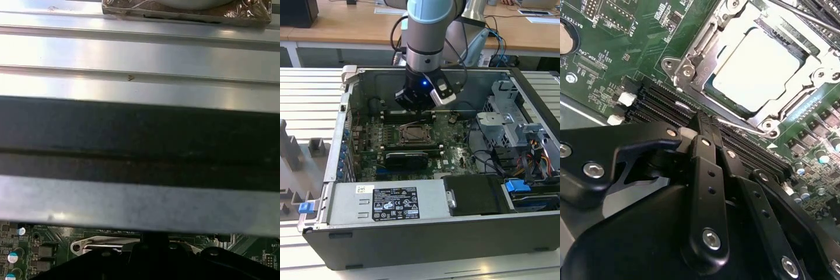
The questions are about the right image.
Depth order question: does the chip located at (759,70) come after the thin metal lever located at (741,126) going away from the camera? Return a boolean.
False
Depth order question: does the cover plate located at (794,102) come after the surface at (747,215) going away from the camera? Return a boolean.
True
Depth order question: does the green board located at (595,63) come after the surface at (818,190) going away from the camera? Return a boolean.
False
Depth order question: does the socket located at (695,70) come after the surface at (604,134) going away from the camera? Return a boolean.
True
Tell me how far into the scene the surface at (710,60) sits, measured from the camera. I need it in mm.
141 mm.
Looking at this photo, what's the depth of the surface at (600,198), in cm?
6.7 cm.
